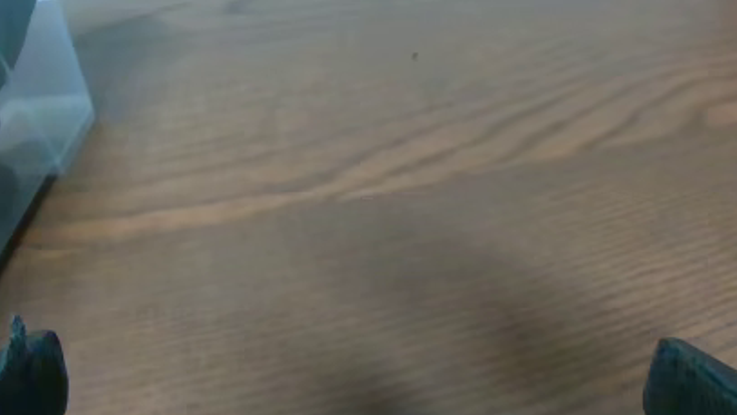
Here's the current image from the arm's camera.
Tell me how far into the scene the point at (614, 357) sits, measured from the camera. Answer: 251 mm
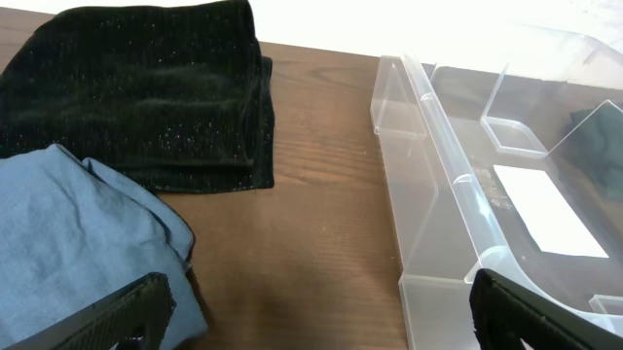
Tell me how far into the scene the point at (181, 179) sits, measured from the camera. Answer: 288 mm
